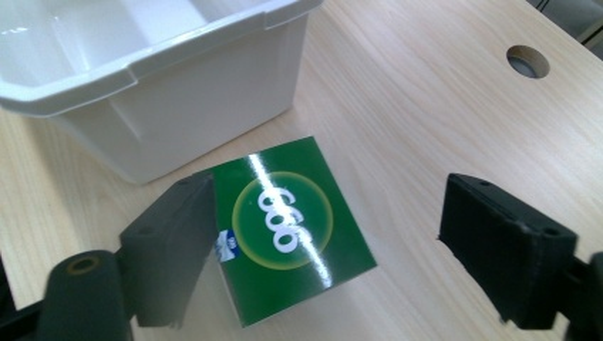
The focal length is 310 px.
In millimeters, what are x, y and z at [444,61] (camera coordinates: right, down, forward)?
(156, -118, 335)

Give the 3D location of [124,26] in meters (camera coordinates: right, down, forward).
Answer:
(-0.183, -0.149, 0.317)

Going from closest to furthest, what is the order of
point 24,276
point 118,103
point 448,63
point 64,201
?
point 118,103 < point 24,276 < point 64,201 < point 448,63

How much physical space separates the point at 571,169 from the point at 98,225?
1.362ft

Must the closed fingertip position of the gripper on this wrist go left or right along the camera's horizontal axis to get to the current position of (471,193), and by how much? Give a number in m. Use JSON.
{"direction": "right", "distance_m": 0.037}

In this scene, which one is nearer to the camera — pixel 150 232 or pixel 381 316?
pixel 150 232

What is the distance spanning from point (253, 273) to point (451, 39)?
0.343m

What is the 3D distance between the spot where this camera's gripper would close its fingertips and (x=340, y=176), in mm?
156

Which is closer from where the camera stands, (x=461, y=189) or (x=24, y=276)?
(x=461, y=189)

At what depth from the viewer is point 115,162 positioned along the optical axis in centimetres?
19.8

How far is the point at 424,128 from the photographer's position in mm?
296

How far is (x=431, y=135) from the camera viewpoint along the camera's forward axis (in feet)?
0.962

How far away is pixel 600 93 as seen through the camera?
0.336 meters

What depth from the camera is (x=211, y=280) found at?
0.731 feet

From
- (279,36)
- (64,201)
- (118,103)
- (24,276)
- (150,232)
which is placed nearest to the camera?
(150,232)

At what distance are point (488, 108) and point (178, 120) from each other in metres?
0.296

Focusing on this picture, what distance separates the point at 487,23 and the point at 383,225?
0.293 metres

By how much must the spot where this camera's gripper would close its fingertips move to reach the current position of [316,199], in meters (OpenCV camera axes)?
(0.000, 0.010, 0.062)

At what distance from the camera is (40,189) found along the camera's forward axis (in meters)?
0.237

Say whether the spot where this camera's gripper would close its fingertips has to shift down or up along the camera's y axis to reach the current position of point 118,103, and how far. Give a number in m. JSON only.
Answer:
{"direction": "up", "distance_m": 0.040}

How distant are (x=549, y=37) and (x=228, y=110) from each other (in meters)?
0.394

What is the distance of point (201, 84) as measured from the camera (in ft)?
0.597

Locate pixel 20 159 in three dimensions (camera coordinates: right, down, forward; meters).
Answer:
(-0.224, -0.008, 0.245)

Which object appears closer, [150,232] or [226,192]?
[150,232]

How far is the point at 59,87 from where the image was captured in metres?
0.129

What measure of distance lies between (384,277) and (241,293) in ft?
0.421

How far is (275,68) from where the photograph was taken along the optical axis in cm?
21.7
